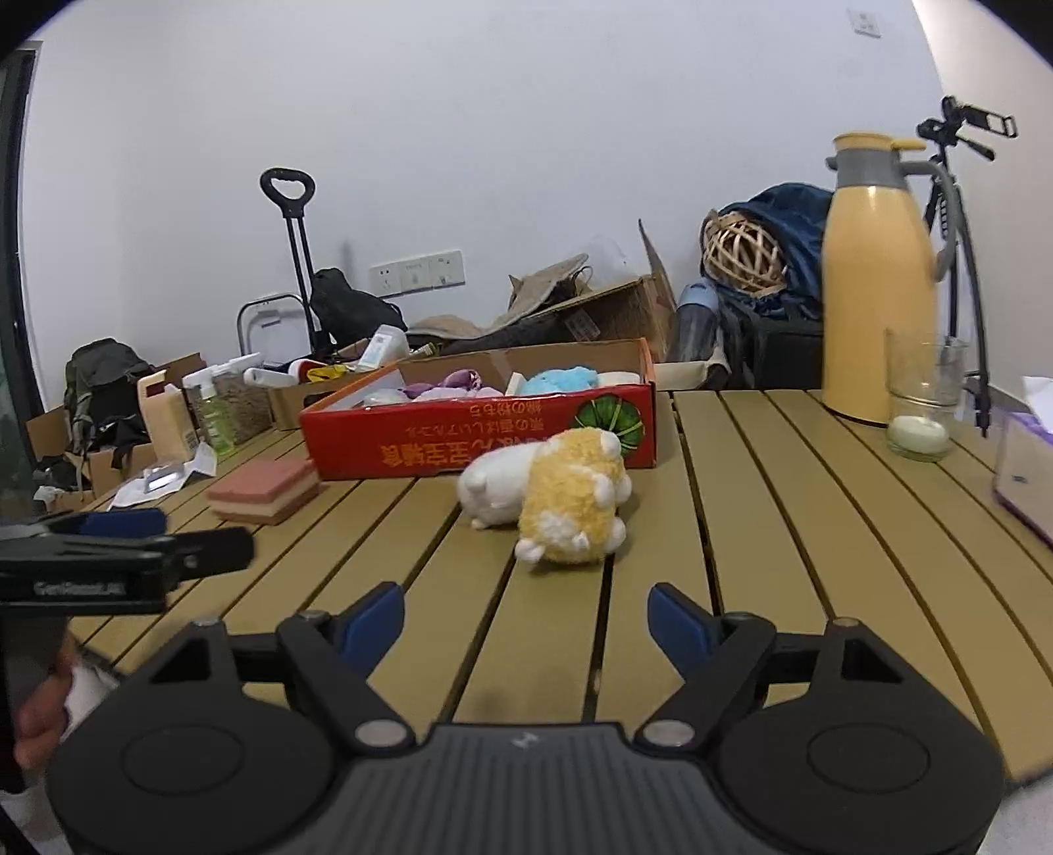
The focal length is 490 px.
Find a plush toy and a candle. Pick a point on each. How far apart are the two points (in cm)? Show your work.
Plush toy: at (576, 485), depth ≈ 26.6 cm
Candle: at (919, 435), depth ≈ 32.1 cm
Difference in the image plane ≈ 31.3 cm
Depth difference = 32.1 - 26.6 = 5.5 cm
Distance = √(difference in the image plane² + depth difference²) = √(31.3² + 5.5²) = 31.8 cm
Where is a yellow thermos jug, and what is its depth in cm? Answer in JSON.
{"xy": [882, 271], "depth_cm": 34.4}
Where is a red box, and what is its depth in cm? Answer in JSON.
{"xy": [429, 437], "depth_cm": 40.8}
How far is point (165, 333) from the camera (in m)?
1.330
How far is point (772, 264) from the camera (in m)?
0.812
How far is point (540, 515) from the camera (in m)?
0.265
